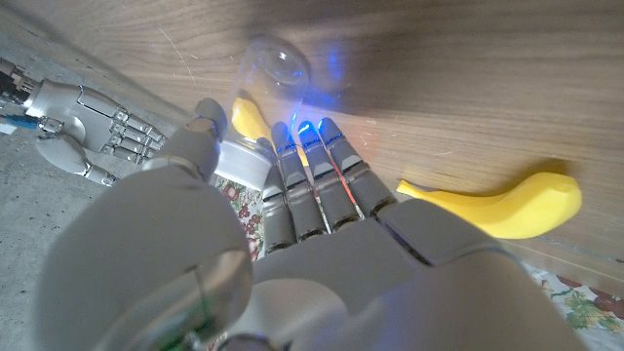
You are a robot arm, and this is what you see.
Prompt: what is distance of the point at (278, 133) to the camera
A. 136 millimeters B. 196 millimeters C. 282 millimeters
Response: A

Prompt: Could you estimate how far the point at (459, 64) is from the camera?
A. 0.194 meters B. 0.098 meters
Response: B

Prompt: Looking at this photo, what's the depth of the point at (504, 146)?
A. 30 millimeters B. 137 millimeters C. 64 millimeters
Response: B

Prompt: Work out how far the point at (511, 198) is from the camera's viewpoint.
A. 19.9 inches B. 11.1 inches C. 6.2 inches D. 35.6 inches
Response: C

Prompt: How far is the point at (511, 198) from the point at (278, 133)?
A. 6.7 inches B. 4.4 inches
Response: A

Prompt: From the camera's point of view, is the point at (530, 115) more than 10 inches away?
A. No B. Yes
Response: A

